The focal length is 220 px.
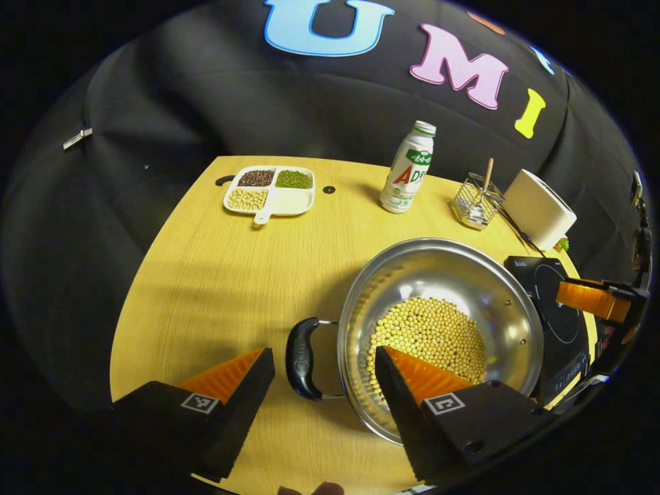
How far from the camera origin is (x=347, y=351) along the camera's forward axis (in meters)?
0.16

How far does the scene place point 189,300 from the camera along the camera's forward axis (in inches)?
8.80

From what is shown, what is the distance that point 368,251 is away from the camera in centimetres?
32.9

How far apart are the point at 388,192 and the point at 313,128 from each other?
304 millimetres

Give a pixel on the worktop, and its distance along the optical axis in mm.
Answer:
[226,276], 259 mm

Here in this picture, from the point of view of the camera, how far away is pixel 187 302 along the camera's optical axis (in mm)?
221

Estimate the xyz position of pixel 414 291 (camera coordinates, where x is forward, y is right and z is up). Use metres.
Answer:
(0.276, 0.114, -0.067)

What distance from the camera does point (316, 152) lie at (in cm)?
56.2

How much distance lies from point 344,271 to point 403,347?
0.452 ft

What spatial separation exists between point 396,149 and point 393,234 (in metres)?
0.39

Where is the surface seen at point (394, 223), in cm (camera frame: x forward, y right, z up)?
(38.7, 11.7, 4.9)

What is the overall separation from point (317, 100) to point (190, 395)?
2.037ft

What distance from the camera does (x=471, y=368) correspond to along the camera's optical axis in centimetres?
20.4

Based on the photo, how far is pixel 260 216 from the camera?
12.50 inches

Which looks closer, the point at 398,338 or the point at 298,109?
the point at 398,338

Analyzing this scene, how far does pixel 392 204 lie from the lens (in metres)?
0.40

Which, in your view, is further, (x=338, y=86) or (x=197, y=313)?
(x=338, y=86)

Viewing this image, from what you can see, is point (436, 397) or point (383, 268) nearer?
point (436, 397)
